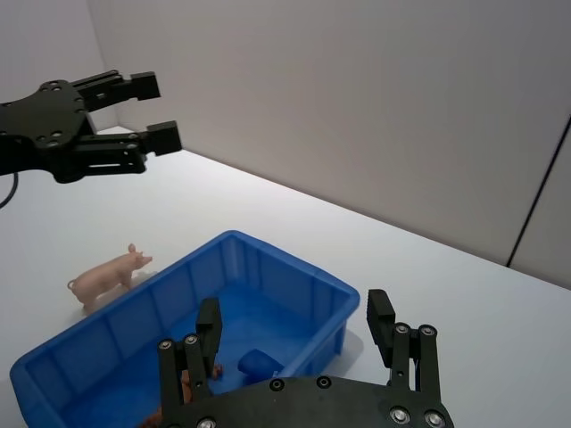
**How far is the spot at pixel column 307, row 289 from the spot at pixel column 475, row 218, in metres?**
0.263 metres

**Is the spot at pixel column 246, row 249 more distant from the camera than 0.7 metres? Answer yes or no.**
No.

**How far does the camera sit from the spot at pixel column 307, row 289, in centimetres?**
Somewhere near 36.2 centimetres.

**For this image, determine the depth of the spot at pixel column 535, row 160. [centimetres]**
Depth: 39.3 centimetres.

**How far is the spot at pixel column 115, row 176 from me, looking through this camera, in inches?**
Around 27.7 inches.

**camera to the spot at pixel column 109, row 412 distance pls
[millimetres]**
304 millimetres or so.

